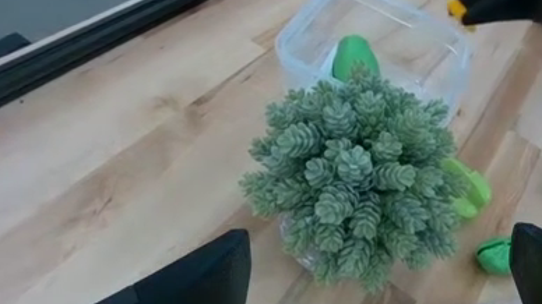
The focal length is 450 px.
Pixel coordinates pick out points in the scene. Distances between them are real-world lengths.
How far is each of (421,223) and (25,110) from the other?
325mm

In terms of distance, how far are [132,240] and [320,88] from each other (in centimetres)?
17.5

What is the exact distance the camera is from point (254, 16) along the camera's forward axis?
52.6cm

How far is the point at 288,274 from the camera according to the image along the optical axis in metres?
0.345

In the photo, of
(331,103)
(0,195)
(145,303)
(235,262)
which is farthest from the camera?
(0,195)

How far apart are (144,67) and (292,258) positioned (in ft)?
0.757

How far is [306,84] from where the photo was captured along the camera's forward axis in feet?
1.297

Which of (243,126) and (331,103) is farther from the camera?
(243,126)

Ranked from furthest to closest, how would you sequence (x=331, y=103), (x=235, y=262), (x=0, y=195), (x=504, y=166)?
1. (x=504, y=166)
2. (x=0, y=195)
3. (x=331, y=103)
4. (x=235, y=262)

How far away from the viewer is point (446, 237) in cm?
27.7

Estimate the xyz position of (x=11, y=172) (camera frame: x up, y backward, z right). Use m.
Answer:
(-0.016, -0.362, -0.188)

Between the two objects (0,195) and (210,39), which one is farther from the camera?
(210,39)

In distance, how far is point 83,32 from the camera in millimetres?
439

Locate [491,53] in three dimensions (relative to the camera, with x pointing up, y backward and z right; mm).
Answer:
(133, -576, 296)

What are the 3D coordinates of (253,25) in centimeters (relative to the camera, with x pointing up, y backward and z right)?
(14.0, -51.5, -1.7)

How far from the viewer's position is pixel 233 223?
364mm

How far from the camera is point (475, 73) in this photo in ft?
1.786

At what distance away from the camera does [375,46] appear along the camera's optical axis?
0.535 meters

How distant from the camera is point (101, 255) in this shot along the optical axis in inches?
13.12

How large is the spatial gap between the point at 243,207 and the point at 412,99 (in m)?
0.162

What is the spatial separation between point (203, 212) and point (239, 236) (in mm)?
269

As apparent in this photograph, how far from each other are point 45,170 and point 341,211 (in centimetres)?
24.0
